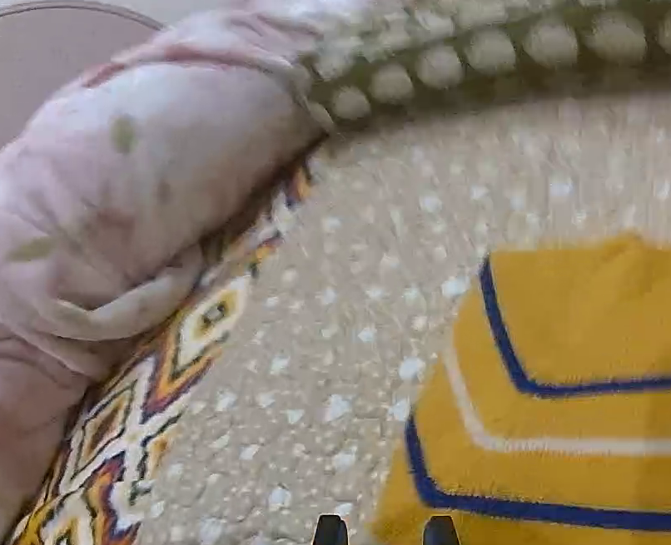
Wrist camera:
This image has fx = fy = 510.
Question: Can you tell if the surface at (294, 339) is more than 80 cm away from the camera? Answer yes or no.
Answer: no

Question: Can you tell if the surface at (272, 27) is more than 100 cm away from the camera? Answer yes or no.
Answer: no

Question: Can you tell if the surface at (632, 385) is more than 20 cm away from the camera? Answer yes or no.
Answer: no

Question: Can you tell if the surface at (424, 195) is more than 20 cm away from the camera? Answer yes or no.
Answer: yes

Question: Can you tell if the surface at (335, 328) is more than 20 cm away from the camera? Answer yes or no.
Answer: yes

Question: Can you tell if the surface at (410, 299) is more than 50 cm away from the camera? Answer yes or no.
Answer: no

